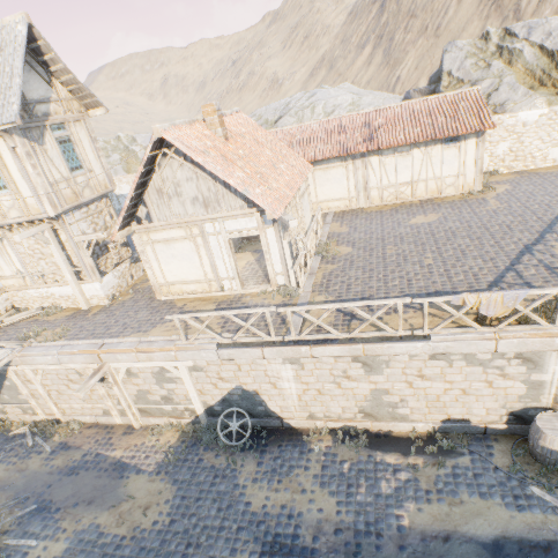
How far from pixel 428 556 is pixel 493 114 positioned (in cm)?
2347

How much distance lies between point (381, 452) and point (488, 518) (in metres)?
2.94

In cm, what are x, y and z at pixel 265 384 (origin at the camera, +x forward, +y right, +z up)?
(1127, -43, -332)

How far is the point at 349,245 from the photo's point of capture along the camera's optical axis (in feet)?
53.8

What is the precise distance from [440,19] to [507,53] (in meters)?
31.4

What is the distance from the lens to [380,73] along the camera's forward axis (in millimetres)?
55016

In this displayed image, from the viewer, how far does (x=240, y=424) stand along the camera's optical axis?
12202 millimetres

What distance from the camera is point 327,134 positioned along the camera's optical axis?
68.9 feet

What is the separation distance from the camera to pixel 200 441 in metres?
12.0

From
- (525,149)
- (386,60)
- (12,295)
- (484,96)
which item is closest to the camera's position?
(12,295)

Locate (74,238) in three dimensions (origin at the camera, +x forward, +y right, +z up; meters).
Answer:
(14.84, -8.07, 1.52)

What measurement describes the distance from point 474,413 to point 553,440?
190 cm

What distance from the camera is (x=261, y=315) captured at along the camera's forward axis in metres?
12.3

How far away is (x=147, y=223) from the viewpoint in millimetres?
13566

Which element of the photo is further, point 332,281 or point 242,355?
point 332,281

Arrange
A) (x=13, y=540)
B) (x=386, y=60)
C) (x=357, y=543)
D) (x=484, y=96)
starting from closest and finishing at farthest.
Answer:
(x=357, y=543), (x=13, y=540), (x=484, y=96), (x=386, y=60)

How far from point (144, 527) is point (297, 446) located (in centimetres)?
482

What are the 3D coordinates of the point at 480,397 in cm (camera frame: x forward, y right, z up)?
(984, 551, -329)

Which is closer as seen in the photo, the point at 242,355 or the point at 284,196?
the point at 242,355

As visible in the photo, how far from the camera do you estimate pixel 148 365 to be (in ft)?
38.7

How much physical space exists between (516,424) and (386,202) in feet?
44.1

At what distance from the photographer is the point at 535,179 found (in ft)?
63.8
